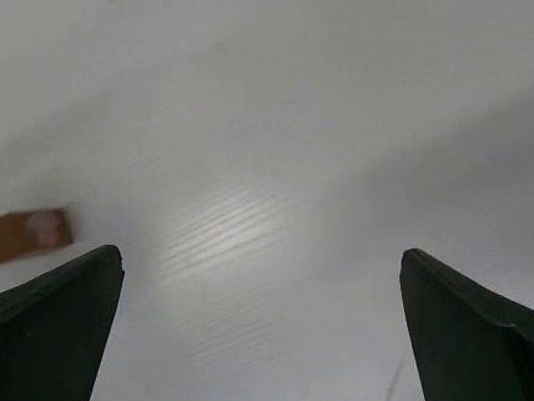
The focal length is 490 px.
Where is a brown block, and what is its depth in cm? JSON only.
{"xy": [13, 236], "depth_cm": 31.8}
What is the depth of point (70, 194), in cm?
37.5
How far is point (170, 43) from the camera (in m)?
0.36
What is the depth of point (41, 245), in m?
0.34
